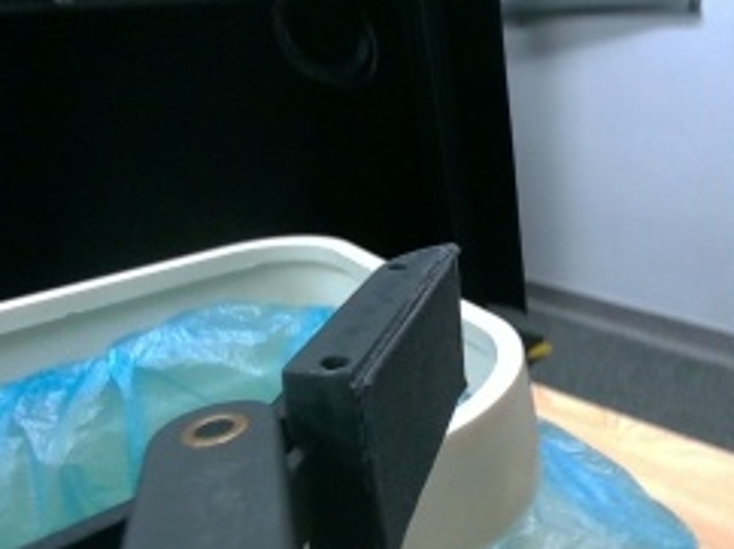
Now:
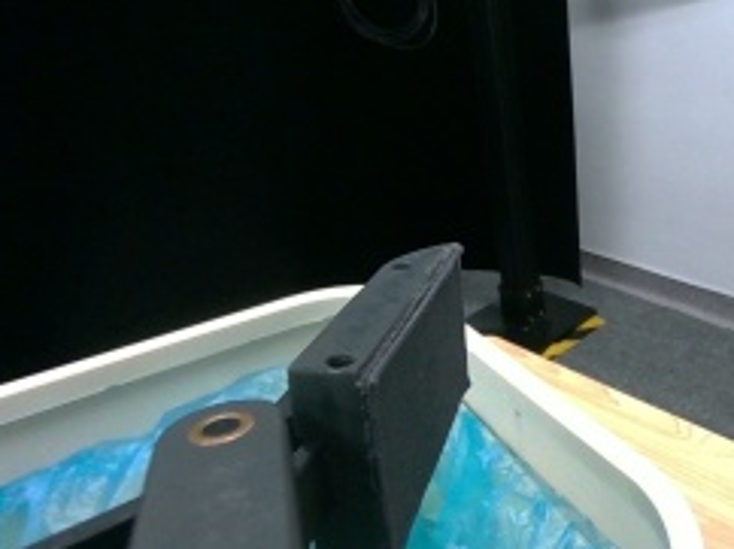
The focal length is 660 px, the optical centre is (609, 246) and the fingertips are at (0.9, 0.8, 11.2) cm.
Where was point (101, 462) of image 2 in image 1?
[61, 377]
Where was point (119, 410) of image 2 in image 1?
[77, 336]
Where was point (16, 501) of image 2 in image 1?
out of view
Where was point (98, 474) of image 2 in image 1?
[58, 387]
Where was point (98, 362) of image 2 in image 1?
[59, 292]
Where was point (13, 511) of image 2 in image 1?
out of view
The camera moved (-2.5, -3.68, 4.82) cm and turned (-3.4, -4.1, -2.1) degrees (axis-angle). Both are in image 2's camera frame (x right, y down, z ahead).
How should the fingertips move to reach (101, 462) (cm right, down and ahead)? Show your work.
Same point in image 1: (61, 377)
Lens distortion: small
With the camera's turn undone = (61, 377) rotated by (3.4, 4.1, 2.1) degrees = (137, 313)
Parallax in y = 313 - 462 = -149 px
Pixels from centre = 313 - 246 = 67 px
Depth = (focal length × move down - pixels from centre × move ahead) / parallax = (660 × (-3.68) - 67 × 4.82) / (-149) = (-2428.8 - 322.94) / (-149) = -2751.74 / (-149) = 18.5 cm
Right of the camera ≈ -14.4 cm
Down from the camera ≈ 6.1 cm
From the fingertips = (right, down, depth) - fingertips = (-14.4, 6.1, 18.5) - (0.9, 0.8, 11.2) = (-15.3, 5.3, 7.3) cm
Is that point where the fingertips would close? no
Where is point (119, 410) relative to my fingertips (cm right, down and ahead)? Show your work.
Same point in image 1: (77, 336)
Lens distortion: small
With the camera's turn undone = (77, 336) rotated by (3.4, 4.1, 2.1) degrees = (151, 275)
Parallax in y = 275 - 410 = -135 px
Pixels from centre = 275 - 246 = 29 px
Depth = (focal length × move down - pixels from centre × move ahead) / parallax = (660 × (-3.68) - 29 × 4.82) / (-135) = (-2428.8 - 139.78) / (-135) = -2568.58 / (-135) = 19.0 cm
Right of the camera ≈ -14.3 cm
Down from the camera ≈ 4.8 cm
From the fingertips = (right, down, depth) - fingertips = (-14.3, 4.8, 19.0) - (0.9, 0.8, 11.2) = (-15.2, 4.0, 7.8) cm
Is that point where the fingertips would close? no
